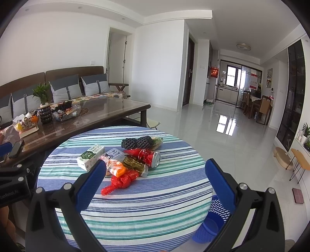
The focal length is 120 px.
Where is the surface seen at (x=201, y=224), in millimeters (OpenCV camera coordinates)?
(113, 236, 206)

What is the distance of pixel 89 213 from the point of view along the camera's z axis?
0.675 ft

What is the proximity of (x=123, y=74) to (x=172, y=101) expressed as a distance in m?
1.663

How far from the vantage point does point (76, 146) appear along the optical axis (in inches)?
18.28

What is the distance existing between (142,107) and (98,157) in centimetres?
72.0

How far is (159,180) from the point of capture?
0.352 metres

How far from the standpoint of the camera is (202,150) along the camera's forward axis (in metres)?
1.340

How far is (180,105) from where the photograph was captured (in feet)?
9.366

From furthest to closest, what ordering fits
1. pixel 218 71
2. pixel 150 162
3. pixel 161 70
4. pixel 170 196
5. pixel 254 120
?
pixel 218 71, pixel 254 120, pixel 161 70, pixel 150 162, pixel 170 196

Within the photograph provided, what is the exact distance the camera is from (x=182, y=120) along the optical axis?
2.265 meters

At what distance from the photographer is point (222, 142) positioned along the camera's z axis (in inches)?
61.80

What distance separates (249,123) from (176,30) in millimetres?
3040

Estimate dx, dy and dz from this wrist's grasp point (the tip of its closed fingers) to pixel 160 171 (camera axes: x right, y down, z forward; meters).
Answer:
(0.016, 0.111, 0.260)

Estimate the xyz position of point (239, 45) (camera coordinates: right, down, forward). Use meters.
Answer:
(2.806, -2.771, 2.473)

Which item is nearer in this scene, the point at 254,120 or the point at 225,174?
the point at 225,174

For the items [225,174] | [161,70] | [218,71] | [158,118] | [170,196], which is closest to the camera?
[225,174]

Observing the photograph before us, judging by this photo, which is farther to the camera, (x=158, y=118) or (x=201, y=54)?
(x=201, y=54)

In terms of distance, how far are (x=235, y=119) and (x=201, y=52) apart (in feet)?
7.594

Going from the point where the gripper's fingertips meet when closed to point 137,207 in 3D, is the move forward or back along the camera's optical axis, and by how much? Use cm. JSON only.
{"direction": "forward", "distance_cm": 12.5}

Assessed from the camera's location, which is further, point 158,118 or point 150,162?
point 158,118

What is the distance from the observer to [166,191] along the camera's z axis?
0.311 meters

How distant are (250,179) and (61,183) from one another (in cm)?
144.5

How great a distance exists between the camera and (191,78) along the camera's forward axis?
11.465ft

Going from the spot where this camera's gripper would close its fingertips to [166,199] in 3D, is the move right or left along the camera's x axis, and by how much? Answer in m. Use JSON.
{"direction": "right", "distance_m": 0.030}

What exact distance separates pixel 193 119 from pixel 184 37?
1.923 m

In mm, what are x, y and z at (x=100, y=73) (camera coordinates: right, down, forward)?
(-1187, -1187, 2173)

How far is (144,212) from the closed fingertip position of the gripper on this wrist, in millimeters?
207
